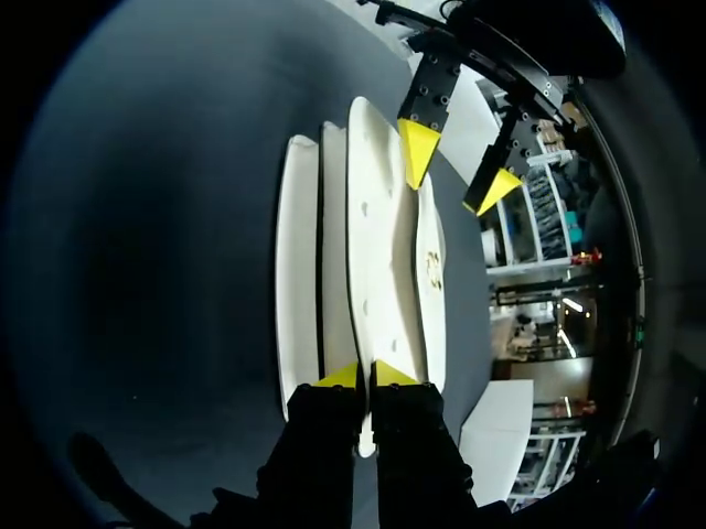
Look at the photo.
Of the spot at (344,85) and the bag located at (368,244), the one farther from the camera is the spot at (344,85).
Comparing the spot at (462,385) and the spot at (359,472), the more distant object is the spot at (462,385).
The spot at (364,300) and the bag located at (368,244) are three centimetres apart.
Between the spot at (249,164) and the spot at (480,116), the one that lies farther from the camera is the spot at (480,116).
The real-world distance between the spot at (462,385) and the spot at (480,116) is approximately fifty-three centimetres.
